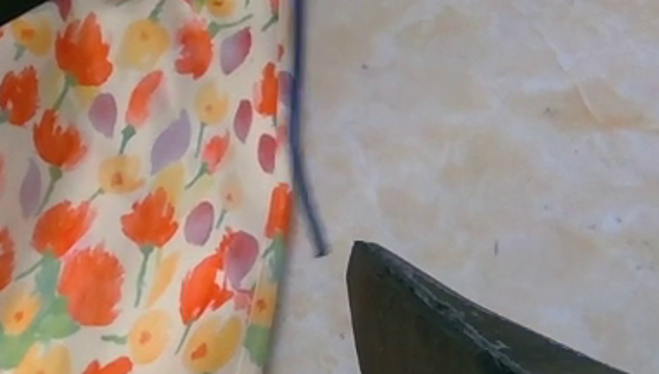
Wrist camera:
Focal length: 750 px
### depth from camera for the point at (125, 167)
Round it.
approx. 41 centimeters

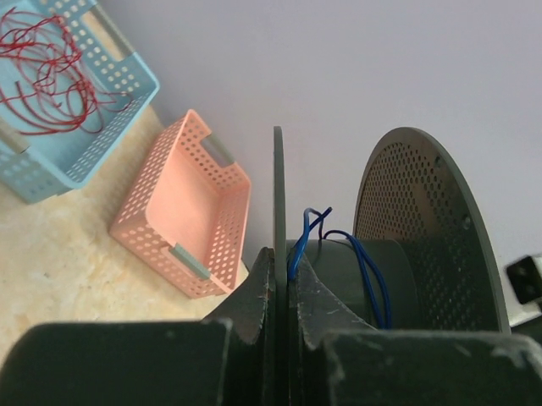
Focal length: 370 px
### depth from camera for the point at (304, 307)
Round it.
approx. 8 centimeters

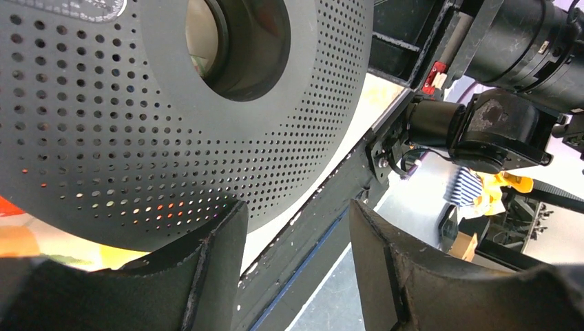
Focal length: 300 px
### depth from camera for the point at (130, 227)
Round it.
approx. 11 centimeters

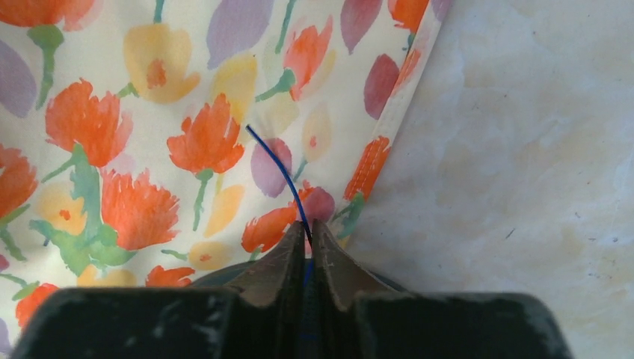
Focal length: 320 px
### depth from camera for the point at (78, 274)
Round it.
approx. 16 centimeters

